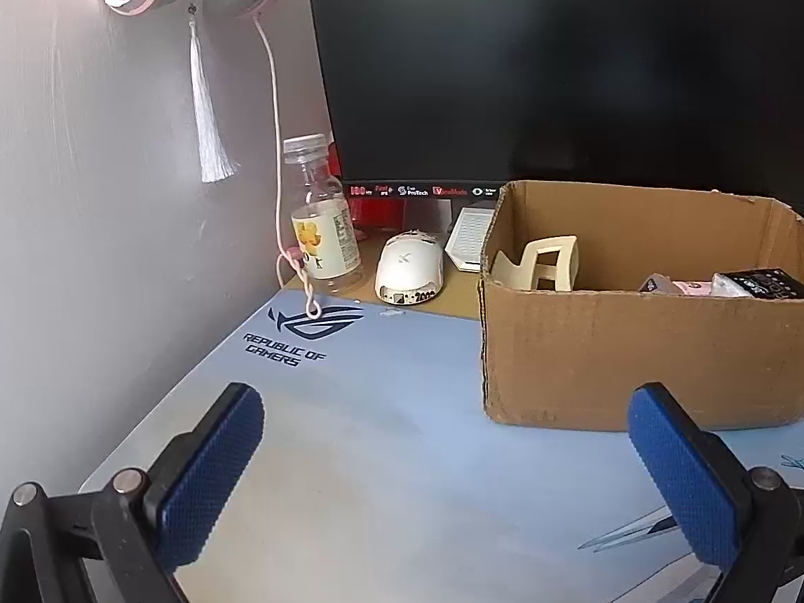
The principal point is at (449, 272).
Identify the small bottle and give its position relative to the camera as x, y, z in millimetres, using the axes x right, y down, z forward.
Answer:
(-112, -30, 380)
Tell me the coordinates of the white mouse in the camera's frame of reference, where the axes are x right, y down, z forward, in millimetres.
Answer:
(-33, 12, 387)
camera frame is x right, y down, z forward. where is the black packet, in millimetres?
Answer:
(188, 13, 199)
